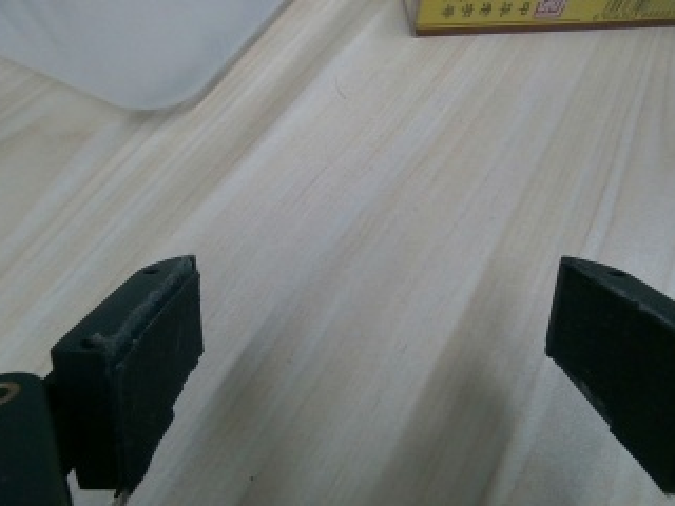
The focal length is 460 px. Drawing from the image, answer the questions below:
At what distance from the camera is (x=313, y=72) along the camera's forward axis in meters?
0.168

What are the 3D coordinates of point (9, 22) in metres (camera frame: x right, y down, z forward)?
(-0.129, -0.091, 0.178)

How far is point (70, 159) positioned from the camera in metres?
0.148

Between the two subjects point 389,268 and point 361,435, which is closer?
point 361,435

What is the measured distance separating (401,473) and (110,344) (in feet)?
0.246

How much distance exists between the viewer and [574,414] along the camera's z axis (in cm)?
11.3

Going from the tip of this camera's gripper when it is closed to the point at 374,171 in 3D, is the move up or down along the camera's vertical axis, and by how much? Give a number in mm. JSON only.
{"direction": "up", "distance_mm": 34}

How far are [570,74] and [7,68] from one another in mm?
208

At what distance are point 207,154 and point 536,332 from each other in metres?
0.113

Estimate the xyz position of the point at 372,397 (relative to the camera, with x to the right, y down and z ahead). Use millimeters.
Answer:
(9, 36, 115)

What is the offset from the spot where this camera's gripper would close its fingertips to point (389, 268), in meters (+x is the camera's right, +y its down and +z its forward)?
(0.006, -0.003, 0.018)

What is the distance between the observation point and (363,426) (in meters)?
0.111

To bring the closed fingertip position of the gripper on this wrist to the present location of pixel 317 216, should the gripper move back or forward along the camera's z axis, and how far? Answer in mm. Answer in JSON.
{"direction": "forward", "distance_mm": 26}

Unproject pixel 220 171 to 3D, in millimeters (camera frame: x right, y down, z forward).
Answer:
(-37, -26, 146)

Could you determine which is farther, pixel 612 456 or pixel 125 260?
pixel 125 260

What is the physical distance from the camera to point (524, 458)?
109 millimetres

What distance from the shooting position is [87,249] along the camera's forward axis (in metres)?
0.133

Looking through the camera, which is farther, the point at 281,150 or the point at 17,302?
the point at 281,150

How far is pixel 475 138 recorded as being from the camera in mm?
155

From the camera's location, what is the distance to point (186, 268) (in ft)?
0.288

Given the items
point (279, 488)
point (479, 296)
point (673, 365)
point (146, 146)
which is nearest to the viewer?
point (673, 365)

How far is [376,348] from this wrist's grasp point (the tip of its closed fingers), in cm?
1.9

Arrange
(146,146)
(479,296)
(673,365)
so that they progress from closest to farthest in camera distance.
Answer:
(673,365) < (479,296) < (146,146)

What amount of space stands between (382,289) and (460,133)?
0.064 metres

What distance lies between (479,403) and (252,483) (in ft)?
0.191

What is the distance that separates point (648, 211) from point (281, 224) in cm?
11.4

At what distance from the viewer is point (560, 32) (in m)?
0.180
